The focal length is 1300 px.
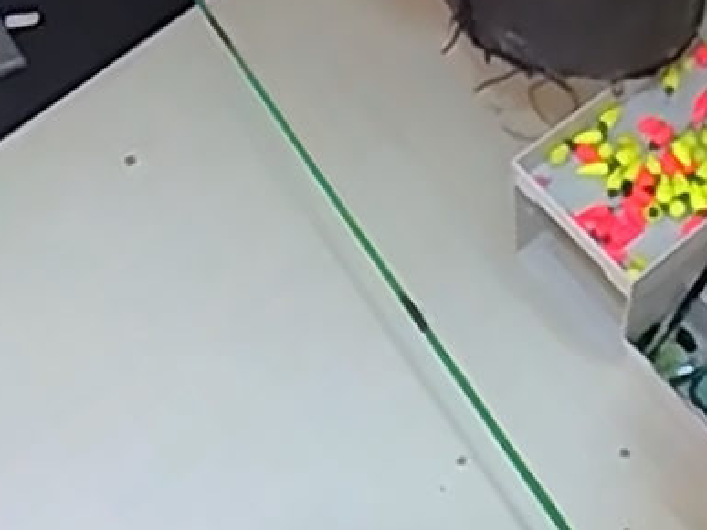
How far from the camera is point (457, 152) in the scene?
756mm

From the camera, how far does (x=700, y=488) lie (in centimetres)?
65.4

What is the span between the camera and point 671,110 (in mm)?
658

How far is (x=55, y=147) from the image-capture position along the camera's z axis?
78.5cm

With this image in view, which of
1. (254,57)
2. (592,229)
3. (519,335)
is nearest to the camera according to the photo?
(592,229)

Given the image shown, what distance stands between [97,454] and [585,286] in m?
0.280

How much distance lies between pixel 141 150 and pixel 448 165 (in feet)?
0.591

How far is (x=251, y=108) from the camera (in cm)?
77.4

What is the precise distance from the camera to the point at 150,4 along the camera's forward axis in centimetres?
81.5

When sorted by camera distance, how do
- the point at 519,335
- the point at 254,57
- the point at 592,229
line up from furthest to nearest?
the point at 254,57 > the point at 519,335 > the point at 592,229

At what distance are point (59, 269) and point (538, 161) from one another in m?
0.287

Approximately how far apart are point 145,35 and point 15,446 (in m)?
0.261

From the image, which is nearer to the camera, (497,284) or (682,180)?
(682,180)

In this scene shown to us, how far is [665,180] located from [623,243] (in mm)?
41

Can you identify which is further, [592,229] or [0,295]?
[0,295]

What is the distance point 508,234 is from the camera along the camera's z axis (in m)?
0.720

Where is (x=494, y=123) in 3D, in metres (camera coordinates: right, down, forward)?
(0.084, -0.084, 0.769)

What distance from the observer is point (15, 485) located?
715mm

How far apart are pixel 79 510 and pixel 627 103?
0.361 meters

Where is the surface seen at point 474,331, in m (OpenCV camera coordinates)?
(0.067, 0.037, 0.719)

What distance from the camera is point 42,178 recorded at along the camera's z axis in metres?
0.777

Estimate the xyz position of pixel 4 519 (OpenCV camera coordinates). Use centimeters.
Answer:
(-18.4, 13.5, 70.5)

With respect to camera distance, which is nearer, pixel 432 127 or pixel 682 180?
pixel 682 180
